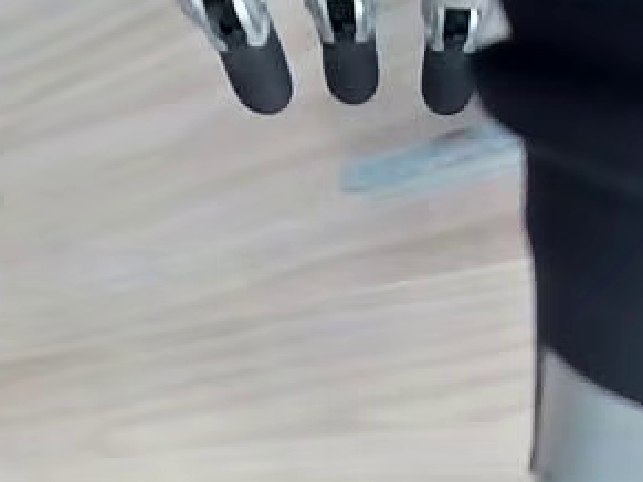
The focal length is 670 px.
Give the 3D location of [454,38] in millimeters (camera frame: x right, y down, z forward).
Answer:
(33, -50, 162)

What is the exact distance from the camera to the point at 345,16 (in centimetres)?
16.1

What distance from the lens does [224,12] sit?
15.7cm

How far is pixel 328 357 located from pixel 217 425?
0.102 meters

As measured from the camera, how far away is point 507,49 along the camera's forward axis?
60mm

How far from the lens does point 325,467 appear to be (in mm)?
385

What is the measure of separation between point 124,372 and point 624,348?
41.2 cm

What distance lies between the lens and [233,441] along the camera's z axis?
416mm

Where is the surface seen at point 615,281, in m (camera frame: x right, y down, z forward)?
(0.027, 0.004, 0.059)

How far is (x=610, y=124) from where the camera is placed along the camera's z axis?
0.052 meters

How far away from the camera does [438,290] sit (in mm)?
303

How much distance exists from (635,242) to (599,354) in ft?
0.042

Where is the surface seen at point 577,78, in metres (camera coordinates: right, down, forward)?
(0.021, -0.014, 0.053)

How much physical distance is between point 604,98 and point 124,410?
444mm

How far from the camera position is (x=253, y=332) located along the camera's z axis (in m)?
0.373

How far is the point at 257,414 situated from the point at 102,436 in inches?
5.28

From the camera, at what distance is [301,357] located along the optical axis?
1.194 ft
